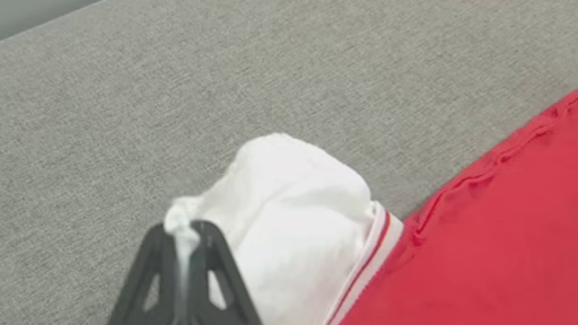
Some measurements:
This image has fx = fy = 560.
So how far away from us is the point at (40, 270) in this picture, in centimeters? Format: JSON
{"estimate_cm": 20.3}

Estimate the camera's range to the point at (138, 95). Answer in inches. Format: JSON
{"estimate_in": 10.4}

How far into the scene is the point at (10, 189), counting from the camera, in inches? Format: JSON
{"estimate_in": 8.7}

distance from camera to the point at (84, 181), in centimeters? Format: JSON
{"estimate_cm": 23.0}

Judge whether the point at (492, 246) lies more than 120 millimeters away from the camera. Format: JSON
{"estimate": true}

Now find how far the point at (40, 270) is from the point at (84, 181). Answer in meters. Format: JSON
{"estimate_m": 0.045}

